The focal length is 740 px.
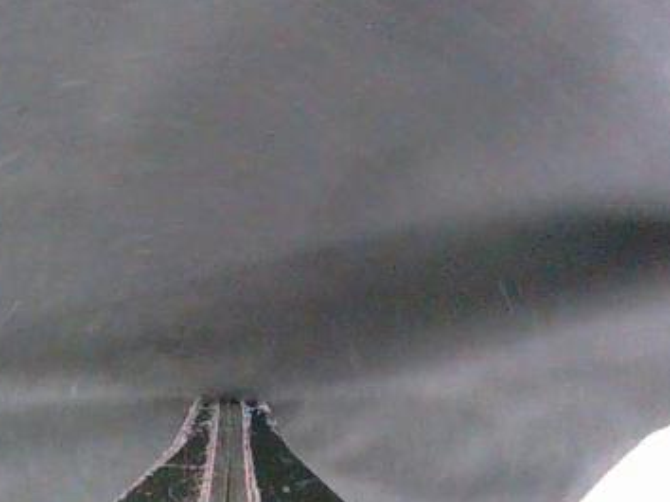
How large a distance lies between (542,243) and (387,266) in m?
0.035

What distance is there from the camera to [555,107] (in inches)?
5.81

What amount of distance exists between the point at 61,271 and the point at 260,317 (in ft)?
0.131

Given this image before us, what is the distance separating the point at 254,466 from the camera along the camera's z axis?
96 millimetres

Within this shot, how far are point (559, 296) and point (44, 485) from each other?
4.74 inches

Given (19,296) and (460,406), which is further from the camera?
(460,406)

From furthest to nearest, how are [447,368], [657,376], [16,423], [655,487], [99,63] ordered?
[655,487] → [657,376] → [447,368] → [16,423] → [99,63]

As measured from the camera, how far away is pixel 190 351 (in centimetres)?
14.5

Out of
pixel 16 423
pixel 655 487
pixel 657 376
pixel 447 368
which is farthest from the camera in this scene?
pixel 655 487

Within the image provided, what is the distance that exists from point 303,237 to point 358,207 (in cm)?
1.2

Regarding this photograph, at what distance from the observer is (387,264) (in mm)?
152

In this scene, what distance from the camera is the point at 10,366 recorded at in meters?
0.133

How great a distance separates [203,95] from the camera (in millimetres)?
124

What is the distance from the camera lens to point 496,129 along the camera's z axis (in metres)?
0.146

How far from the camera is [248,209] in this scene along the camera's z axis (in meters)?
0.137

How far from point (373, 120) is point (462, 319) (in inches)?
2.04

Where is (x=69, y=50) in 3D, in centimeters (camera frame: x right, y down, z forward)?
(-4.2, -3.2, 11.4)

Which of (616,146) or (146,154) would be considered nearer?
(146,154)

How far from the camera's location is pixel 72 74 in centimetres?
11.5

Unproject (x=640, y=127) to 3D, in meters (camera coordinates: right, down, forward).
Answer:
(0.060, -0.024, 0.155)

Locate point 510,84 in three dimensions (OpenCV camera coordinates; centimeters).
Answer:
(3.2, -3.0, 14.3)

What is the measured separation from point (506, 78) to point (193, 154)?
59 mm

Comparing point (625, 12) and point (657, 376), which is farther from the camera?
point (657, 376)
